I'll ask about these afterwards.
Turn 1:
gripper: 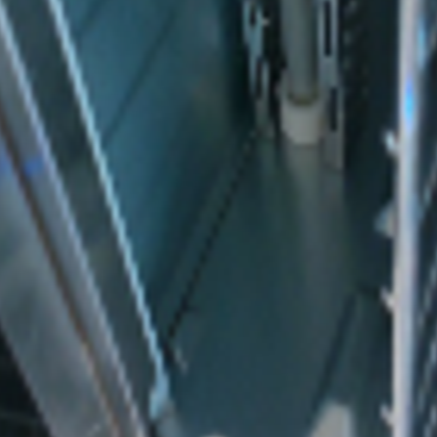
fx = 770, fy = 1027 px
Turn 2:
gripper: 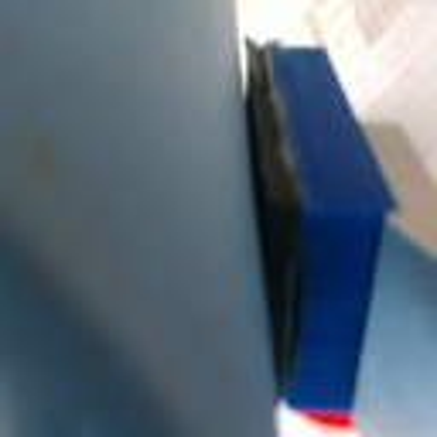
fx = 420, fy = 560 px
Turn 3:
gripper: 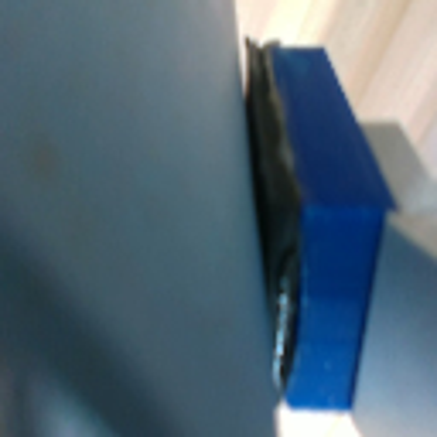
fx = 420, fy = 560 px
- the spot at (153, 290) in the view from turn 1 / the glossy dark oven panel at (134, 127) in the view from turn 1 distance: 0.042 m.
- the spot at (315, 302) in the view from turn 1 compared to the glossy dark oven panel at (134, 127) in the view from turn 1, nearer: The glossy dark oven panel at (134, 127) in the view from turn 1.
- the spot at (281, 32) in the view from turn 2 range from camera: 0.229 m.
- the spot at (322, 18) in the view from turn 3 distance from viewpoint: 0.433 m.
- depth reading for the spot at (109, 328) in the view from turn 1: 0.176 m.
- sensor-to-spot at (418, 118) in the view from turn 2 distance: 0.248 m.
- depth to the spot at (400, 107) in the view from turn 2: 0.246 m.
